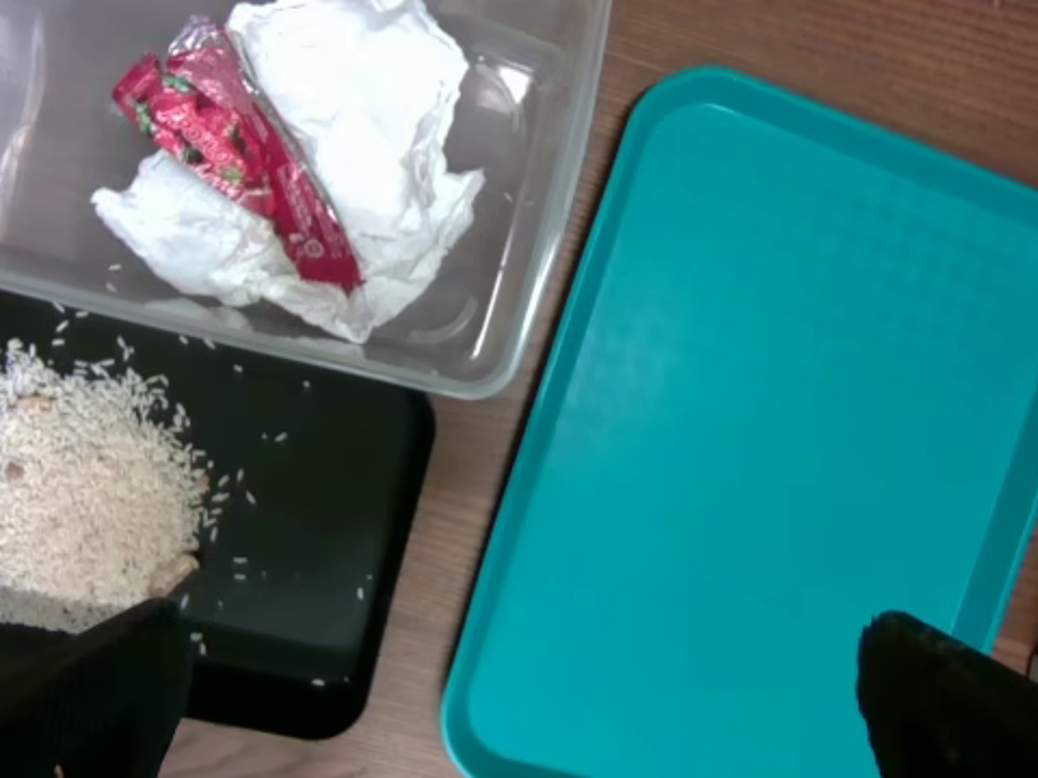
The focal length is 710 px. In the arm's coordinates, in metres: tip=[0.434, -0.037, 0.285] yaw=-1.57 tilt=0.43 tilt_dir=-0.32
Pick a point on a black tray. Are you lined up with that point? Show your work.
Black tray: pixel (293, 634)
Where the gripper would land: (450, 427)
Offset right in the image ≈ -0.084 m
Offset up in the image ≈ -0.111 m
Image right, in the arm's axes = (cos(yaw), sin(yaw)) = (cos(-1.57), sin(-1.57)) = (0.001, -1.000)
Image up, in the arm's axes = (-sin(yaw), cos(yaw)) = (1.000, 0.001)
Move = offset right × image right + offset up × image up = -0.084 × (0.001, -1.000) + (-0.111) × (1.000, 0.001) = (-0.111, 0.084) m
Goal = tip + move = (0.434, -0.037) + (-0.111, 0.084) = (0.323, 0.047) m
Length of the move = √((-0.111)² + 0.084²) = 0.139 m
Lined up (within 0.02 m)? 0.139 ≥ 0.02, so no
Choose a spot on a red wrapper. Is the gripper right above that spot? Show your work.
Red wrapper: pixel (187, 98)
Where the gripper would land: (450, 427)
Offset right in the image ≈ -0.120 m
Offset up in the image ≈ 0.154 m
Image right, in the arm's axes = (cos(yaw), sin(yaw)) = (cos(-1.57), sin(-1.57)) = (0.001, -1.000)
Image up, in the arm's axes = (-sin(yaw), cos(yaw)) = (1.000, 0.001)
Move = offset right × image right + offset up × image up = -0.120 × (0.001, -1.000) + 0.154 × (1.000, 0.001) = (0.154, 0.120) m
Goal = tip + move = (0.434, -0.037) + (0.154, 0.120) = (0.588, 0.083) m
Length of the move = √(0.154² + 0.120²) = 0.195 m
Lined up (within 0.02 m)? 0.195 ≥ 0.02, so no
